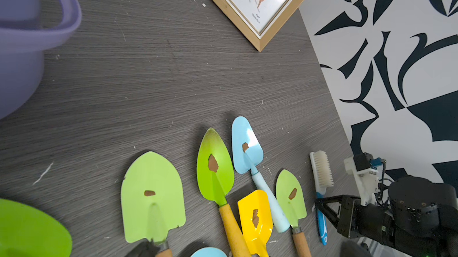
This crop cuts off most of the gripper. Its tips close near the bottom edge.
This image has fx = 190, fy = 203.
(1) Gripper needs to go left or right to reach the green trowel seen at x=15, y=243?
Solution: Left, judging by the image.
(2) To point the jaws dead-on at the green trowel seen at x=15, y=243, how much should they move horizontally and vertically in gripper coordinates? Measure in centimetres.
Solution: The gripper should go 19.1 centimeters to the left and 5.5 centimeters down.
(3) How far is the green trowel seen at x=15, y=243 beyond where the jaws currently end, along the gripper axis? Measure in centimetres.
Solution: 4.8 centimeters in the pointing direction.
